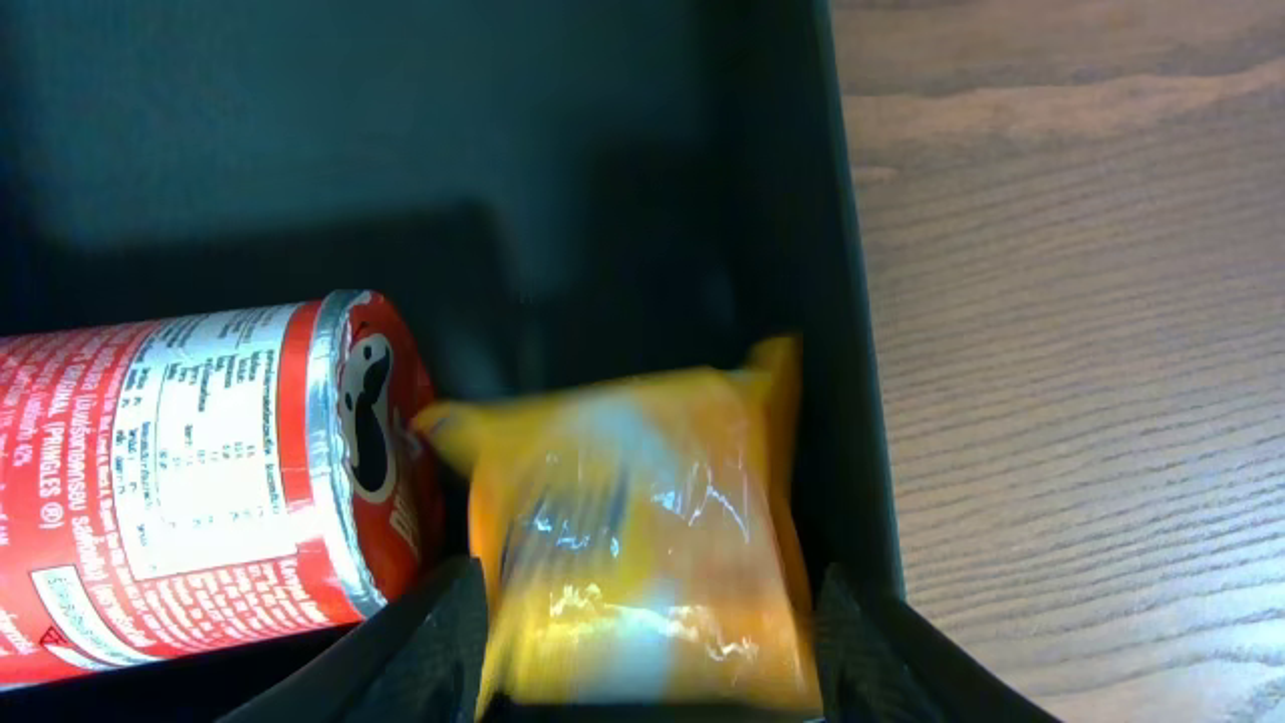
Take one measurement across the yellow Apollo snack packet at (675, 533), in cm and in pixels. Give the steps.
True size ~ 5.6 cm
Edge pixels: (471, 547), (791, 526)
Size in pixels = sqrt((791 - 471)**2 + (547 - 526)**2) = 321 px
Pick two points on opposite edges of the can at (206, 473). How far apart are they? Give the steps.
True size ~ 5.6 cm
Edge pixels: (185, 317), (231, 645)
Size in pixels = sqrt((231 - 185)**2 + (645 - 317)**2) = 331 px
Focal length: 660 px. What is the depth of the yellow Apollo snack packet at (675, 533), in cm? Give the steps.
Distance = focal length * true size / size in pixels = 660 * 5.6 / 321 = 11.5 cm
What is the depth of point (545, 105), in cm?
17.1
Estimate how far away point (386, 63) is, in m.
0.165
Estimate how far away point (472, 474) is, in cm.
11.6
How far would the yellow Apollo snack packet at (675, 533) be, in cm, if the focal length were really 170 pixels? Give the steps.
Distance = focal length * true size / size in pixels = 170 * 5.6 / 321 = 3.0 cm
